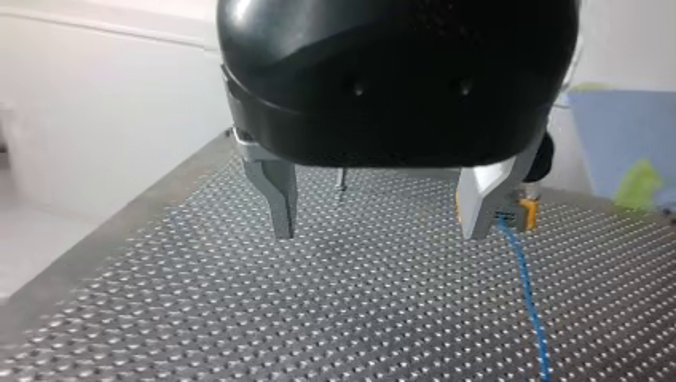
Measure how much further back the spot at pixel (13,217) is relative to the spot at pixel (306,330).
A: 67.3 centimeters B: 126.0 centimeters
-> B
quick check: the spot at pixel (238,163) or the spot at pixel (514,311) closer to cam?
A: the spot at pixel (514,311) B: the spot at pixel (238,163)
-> A
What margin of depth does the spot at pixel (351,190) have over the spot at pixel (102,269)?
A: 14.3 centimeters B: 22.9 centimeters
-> B
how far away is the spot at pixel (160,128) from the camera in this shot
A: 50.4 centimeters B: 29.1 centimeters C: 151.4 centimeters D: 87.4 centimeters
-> C
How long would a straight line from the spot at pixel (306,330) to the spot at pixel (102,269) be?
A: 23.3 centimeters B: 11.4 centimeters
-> A
